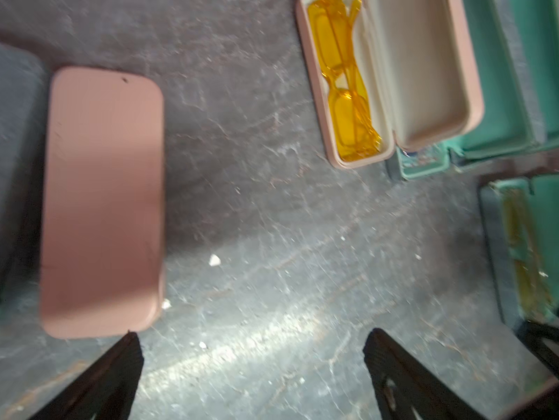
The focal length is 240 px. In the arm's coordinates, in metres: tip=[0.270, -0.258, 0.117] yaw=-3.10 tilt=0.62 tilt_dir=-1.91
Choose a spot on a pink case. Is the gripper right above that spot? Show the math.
Pink case: pixel (102, 247)
Spot straight below the gripper: (222, 285)
Offset right in the picture ≈ -0.081 m
Offset up in the picture ≈ 0.033 m
Picture right, in the arm's axes = (cos(yaw), sin(yaw)) = (cos(-3.10), sin(-3.10)) = (-0.999, -0.042)
Picture up, in the arm's axes = (-sin(yaw), cos(yaw)) = (0.042, -0.999)
Move = offset right × picture right + offset up × picture up = -0.081 × (-0.999, -0.042) + 0.033 × (0.042, -0.999) = (0.082, -0.030) m
New position = tip + move = (0.270, -0.258) + (0.082, -0.030) = (0.352, -0.288) m
Length of the move = √(0.082² + (-0.030)²) = 0.087 m
Lined up (within 0.02 m)? 0.087 ≥ 0.02, so no
